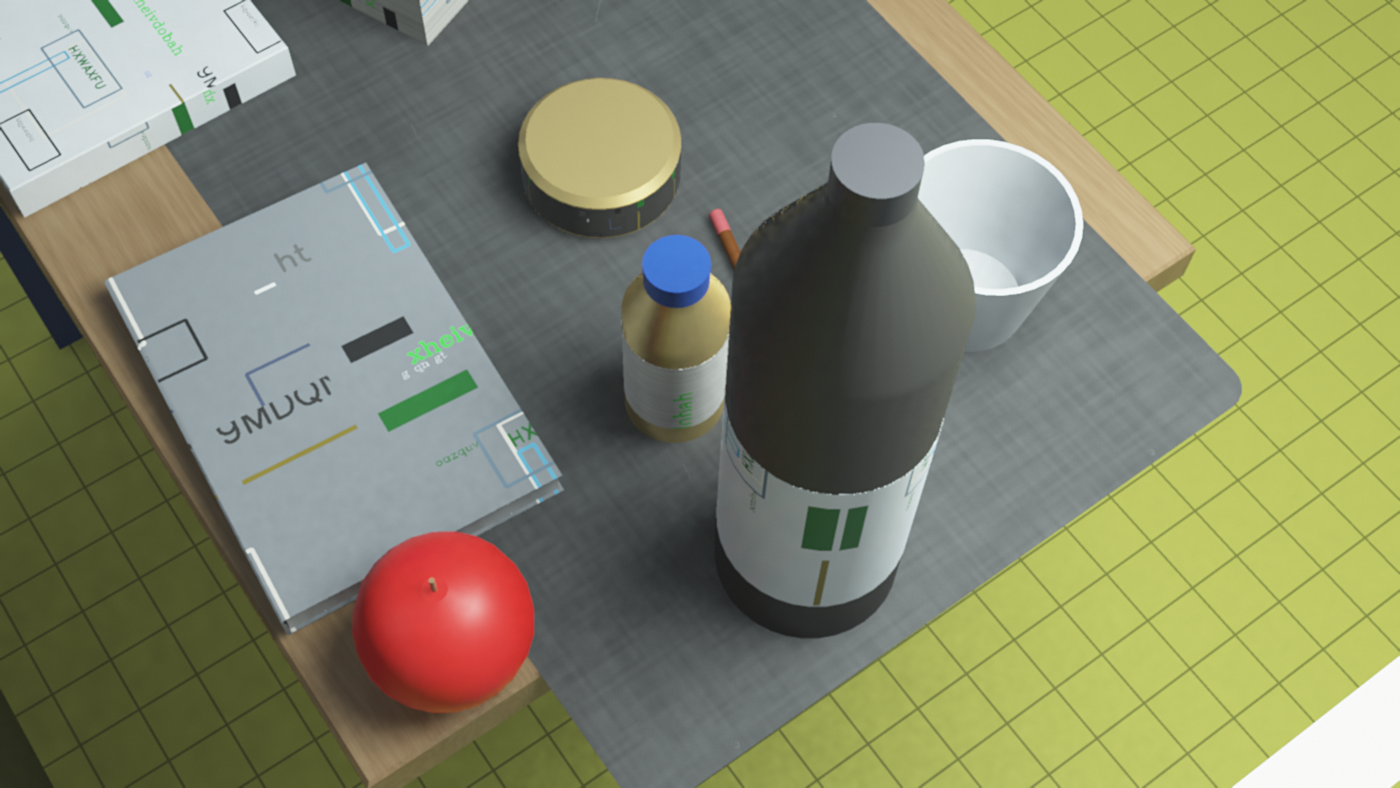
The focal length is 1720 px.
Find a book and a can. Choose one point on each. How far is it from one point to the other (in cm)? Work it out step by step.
Book: pixel (330, 391), depth ~ 84.0 cm
Can: pixel (600, 157), depth ~ 88.9 cm
Difference across the image ~ 17.7 cm
Depth difference = 88.9 - 84.0 = 4.9 cm
Straight-line distance = sqrt(difference across the image**2 + depth difference**2) = sqrt(17.7**2 + 4.9**2) = 18.4 cm
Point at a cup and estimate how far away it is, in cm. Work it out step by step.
Pixel: (1003, 227)
Edges: (980, 140), (1031, 310)
Apparent size = sqrt((1031 - 980)**2 + (310 - 140)**2) = 177 px
Actual size ~ 9.0 cm
Distance = focal length * actual size / apparent size = 1720 * 9.0 / 177 = 87.5 cm
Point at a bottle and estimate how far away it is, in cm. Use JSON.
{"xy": [675, 342], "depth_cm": 77.0}
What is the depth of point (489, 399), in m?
0.839
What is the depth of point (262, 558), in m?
0.796
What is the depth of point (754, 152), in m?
0.936
